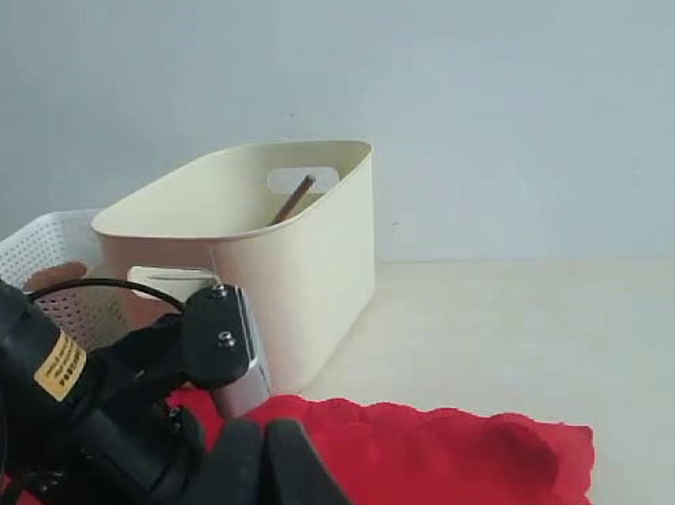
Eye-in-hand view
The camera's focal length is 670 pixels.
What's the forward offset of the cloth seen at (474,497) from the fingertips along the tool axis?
The cloth seen at (474,497): 7.5 inches.

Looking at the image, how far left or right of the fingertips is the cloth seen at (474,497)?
Just about 4.6 inches right.

